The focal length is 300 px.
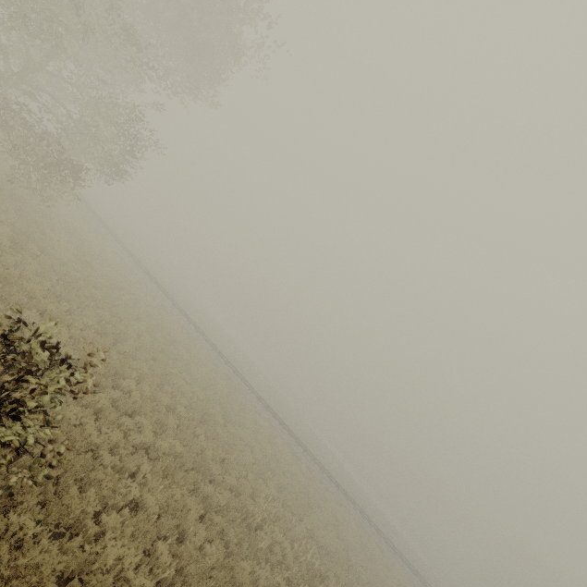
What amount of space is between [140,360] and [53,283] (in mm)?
4614

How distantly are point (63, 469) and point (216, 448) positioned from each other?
7.83m

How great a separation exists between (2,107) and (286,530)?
22.7 metres

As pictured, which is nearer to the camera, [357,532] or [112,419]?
[112,419]

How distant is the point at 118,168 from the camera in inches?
716

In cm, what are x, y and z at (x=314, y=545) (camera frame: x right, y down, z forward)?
(96, 1156, 1355)

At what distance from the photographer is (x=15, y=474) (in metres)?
4.03

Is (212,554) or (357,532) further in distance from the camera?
(357,532)

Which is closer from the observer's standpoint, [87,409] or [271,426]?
[87,409]

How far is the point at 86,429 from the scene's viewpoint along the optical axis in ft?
24.1

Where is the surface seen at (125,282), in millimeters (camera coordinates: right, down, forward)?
(-11998, -769, 21050)

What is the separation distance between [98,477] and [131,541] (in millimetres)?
1498

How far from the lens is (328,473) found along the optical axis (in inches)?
1129

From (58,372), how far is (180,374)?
1346 cm

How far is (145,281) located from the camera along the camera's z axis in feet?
89.3

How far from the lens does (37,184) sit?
14453 millimetres

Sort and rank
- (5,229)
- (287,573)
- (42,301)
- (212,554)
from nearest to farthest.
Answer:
(212,554), (287,573), (42,301), (5,229)

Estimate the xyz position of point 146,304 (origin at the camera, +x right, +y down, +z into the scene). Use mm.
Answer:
(-10532, 813, 21144)

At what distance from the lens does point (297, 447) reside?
2652cm

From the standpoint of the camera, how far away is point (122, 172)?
1876 centimetres

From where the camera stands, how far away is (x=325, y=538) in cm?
1557

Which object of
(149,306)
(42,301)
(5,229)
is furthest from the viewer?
(149,306)
